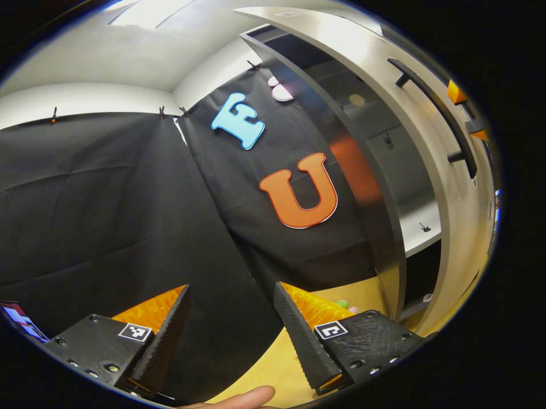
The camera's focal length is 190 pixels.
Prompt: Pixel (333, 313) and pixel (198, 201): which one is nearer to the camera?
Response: pixel (333, 313)

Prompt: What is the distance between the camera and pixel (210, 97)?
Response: 83.5cm

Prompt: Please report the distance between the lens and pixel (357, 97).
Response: 43.8cm

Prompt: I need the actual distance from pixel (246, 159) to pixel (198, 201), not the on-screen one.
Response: 31.3cm

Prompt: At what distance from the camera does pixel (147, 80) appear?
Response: 115.4cm

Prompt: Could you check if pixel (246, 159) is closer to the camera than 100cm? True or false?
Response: true

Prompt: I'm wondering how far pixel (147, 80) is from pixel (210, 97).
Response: 133.6cm

